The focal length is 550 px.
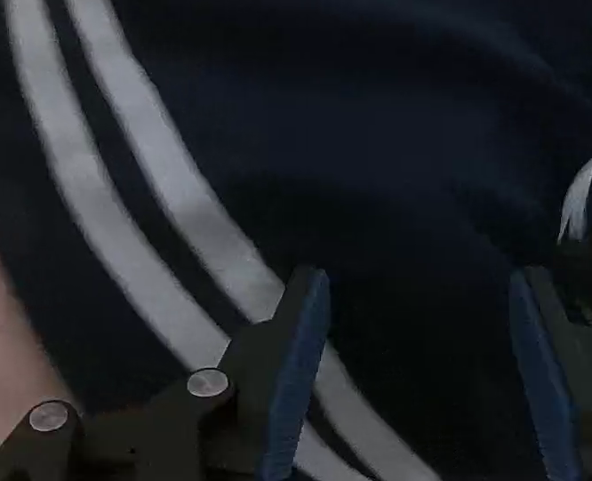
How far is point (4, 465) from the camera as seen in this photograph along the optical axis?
65 mm

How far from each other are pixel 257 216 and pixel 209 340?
0.103 ft

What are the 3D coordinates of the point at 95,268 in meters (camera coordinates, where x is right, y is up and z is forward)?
(-0.044, -0.008, 0.115)

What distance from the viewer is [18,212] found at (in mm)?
111

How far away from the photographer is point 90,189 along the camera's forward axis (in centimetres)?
11.7

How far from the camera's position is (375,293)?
13.6 cm

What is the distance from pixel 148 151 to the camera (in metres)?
0.123

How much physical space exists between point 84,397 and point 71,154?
53 mm

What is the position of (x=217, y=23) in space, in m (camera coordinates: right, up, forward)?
(-0.023, 0.056, 0.136)

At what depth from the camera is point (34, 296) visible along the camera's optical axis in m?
0.110

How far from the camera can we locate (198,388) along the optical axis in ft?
0.259

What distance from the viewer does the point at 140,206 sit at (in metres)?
0.120

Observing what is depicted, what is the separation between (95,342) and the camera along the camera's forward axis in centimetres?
11.2

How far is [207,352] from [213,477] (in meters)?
0.051

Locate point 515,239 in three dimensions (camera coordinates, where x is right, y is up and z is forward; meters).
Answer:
(0.067, -0.001, 0.160)

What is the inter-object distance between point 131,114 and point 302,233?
0.164 ft
